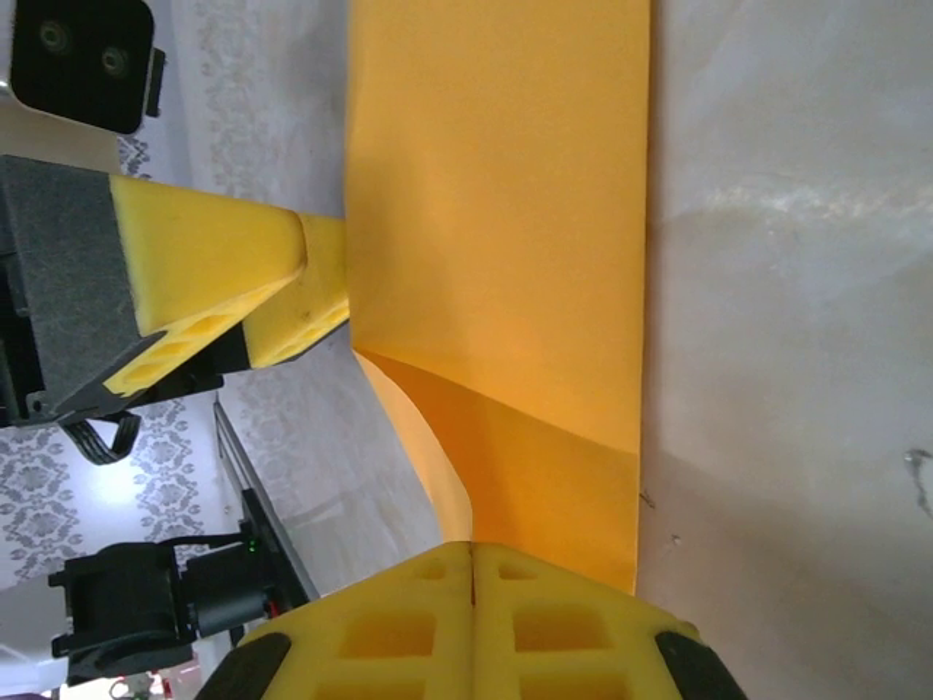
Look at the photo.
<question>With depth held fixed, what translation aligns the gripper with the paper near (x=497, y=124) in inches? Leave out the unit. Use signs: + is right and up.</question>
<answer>(0.2, 2.5)</answer>
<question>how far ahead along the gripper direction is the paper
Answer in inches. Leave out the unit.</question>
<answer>2.2</answer>
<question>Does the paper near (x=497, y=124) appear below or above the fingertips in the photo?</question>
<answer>above</answer>
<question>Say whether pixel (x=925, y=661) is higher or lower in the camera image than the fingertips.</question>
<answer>lower</answer>
